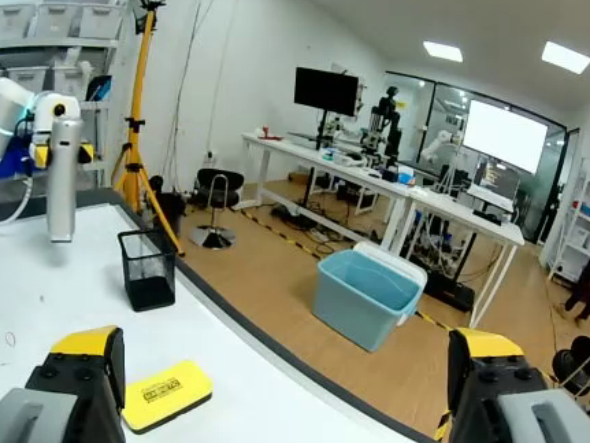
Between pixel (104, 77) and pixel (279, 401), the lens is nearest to pixel (279, 401).
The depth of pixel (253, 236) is 240 centimetres.
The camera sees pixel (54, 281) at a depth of 35 centimetres.
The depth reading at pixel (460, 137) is 239 centimetres.
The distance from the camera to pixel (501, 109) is 151 centimetres.
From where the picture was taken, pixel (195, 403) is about 25 centimetres away.
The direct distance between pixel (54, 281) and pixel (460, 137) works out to 301 centimetres.
